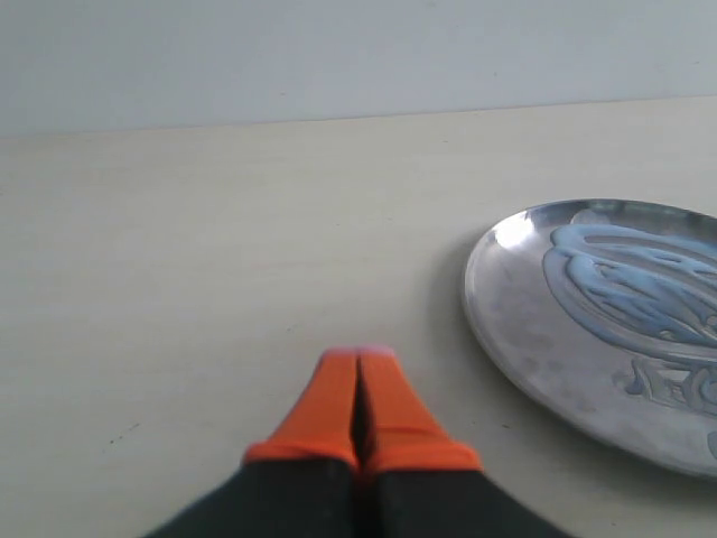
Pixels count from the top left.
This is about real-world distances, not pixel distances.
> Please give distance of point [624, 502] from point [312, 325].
0.199 metres
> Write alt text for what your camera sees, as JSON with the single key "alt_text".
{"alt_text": "An orange-tipped gripper above a pale tabletop, with a shiny silver plate bearing a blue raised design partly in view on the right."}
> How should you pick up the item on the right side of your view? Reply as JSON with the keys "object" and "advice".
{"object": "metal plate", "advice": "Grip it by the thin rim with one finger above and one below, then lift slowly and keep it level."}
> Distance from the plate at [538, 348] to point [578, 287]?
0.070 metres
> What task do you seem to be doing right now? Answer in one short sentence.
I can't tell for sure, but I may be about to reach for the metal plate, as nothing is clearly held in my gripper.
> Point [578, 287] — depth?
0.384 metres
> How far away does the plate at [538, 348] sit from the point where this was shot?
0.339 metres
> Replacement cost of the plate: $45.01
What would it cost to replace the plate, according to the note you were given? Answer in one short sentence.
Replacing the plate would cost $45.01.
